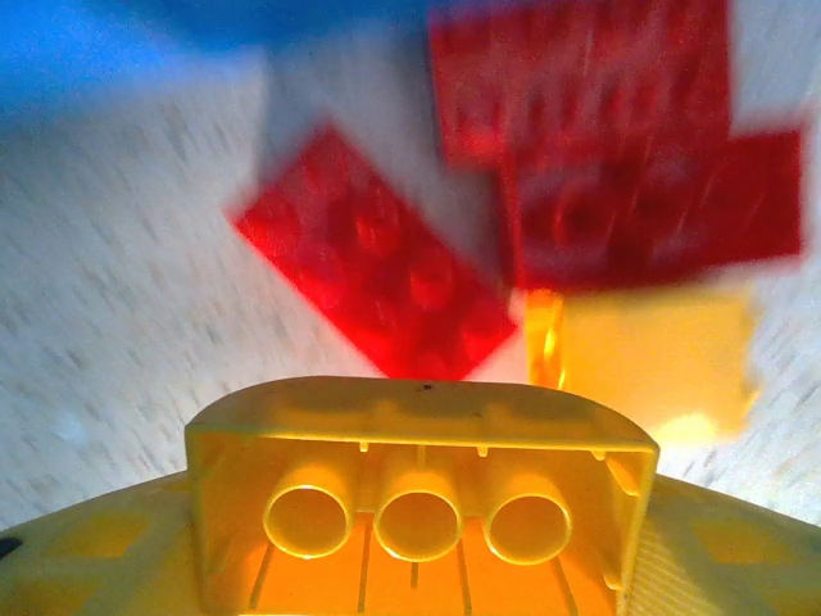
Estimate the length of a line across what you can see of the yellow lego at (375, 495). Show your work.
Real span ≈ 5.9 cm
Endpoints: (195, 495), (645, 496)
Apparent span = √((645 − 195)² + (496 − 495)²) = 450 px
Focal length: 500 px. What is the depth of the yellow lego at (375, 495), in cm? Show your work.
Distance = focal length × real span / apparent span = 500 × 5.9 / 450 = 6.6 cm
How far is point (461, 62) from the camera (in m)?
0.101
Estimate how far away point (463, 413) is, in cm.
6.9
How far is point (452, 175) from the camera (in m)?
0.124
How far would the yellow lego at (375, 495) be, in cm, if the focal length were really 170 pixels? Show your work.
Distance = focal length × real span / apparent span = 170 × 5.9 / 450 = 2.2 cm
